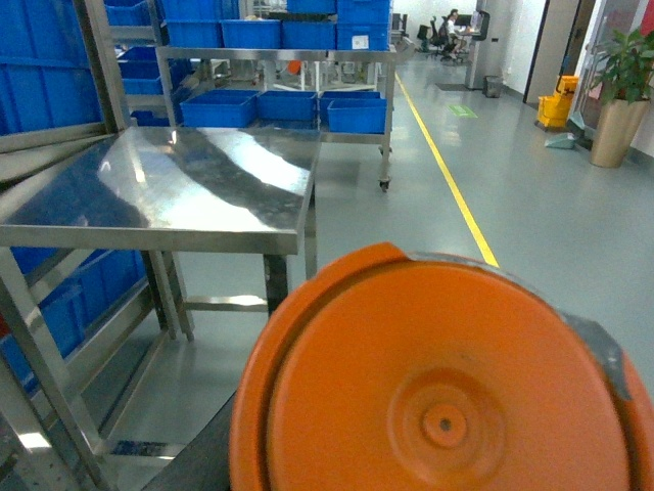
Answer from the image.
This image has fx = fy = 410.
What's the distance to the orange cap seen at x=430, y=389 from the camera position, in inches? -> 3.3
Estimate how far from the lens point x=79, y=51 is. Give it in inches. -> 41.0
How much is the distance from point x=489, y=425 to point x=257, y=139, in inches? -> 42.1
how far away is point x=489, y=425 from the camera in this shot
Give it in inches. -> 3.1
